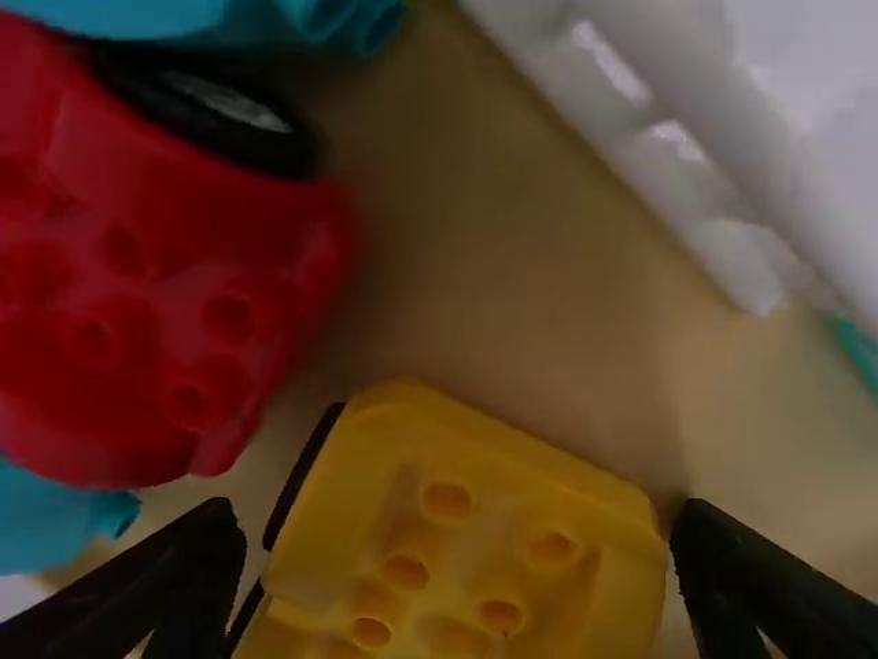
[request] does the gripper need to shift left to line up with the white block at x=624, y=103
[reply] No
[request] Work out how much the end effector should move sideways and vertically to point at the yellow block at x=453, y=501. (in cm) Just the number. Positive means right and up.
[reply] (+0.0, +1.3)
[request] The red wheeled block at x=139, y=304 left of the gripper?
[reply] Yes
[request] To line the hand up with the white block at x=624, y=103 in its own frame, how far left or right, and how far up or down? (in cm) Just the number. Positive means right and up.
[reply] (+2.4, +6.9)
